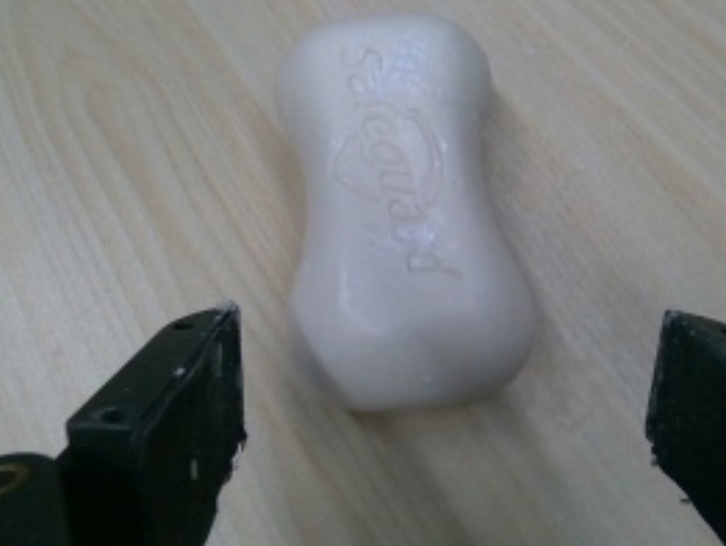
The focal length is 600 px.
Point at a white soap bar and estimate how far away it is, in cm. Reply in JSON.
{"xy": [411, 300], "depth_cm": 11.6}
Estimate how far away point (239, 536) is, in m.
0.130
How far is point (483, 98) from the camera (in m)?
0.136
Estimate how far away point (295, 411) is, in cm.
13.8
